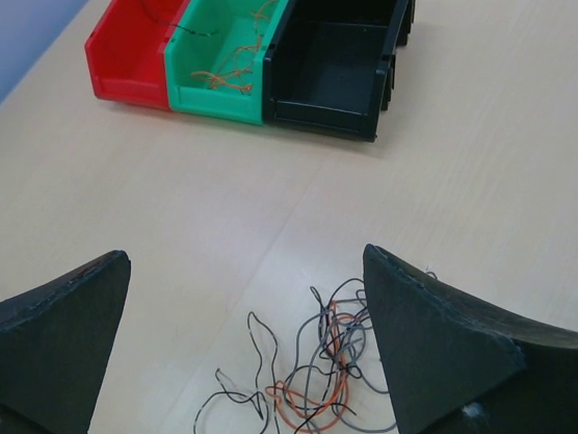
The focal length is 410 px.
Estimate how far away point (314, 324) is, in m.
0.36
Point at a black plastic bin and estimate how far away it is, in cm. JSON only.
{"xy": [330, 60], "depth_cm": 47.1}
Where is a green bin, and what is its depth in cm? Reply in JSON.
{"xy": [213, 55], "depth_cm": 51.2}
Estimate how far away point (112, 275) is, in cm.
13.1
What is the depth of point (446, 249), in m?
0.36
